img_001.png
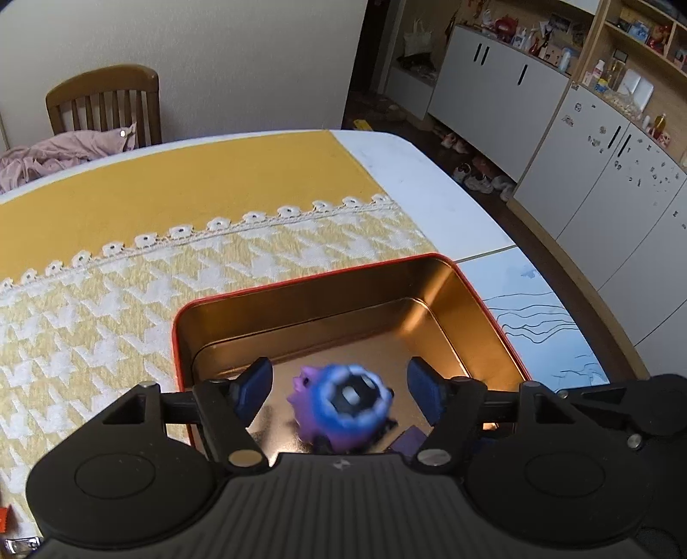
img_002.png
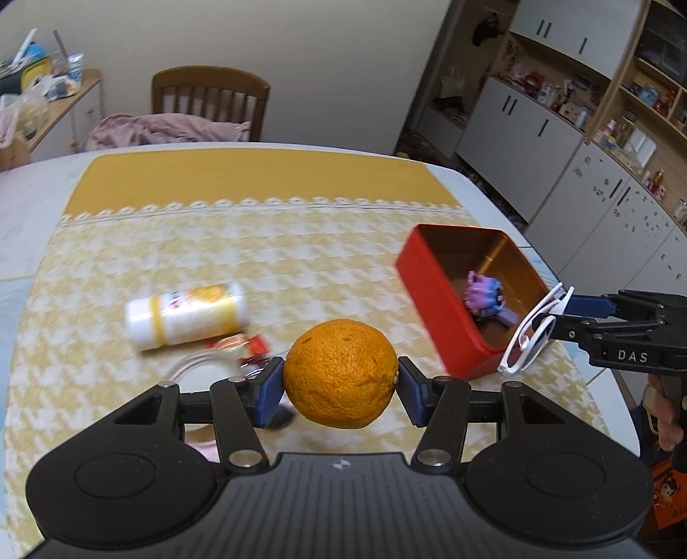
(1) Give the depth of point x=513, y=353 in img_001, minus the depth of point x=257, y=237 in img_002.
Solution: -20.8cm
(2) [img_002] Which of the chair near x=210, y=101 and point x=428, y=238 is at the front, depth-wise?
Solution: point x=428, y=238
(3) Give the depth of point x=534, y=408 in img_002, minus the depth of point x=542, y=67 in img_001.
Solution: -116.9cm
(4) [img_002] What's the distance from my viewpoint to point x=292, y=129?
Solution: 119.5cm
